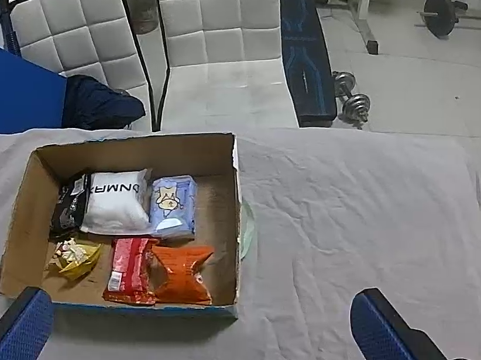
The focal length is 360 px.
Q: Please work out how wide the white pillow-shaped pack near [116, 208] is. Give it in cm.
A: Maybe 9.8 centimetres.
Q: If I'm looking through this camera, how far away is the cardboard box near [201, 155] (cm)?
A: Roughly 57.7 centimetres.
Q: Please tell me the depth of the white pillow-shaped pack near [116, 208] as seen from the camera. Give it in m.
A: Roughly 0.553 metres from the viewpoint.
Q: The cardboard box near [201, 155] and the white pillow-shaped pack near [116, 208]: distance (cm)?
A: Approximately 15.8 centimetres.
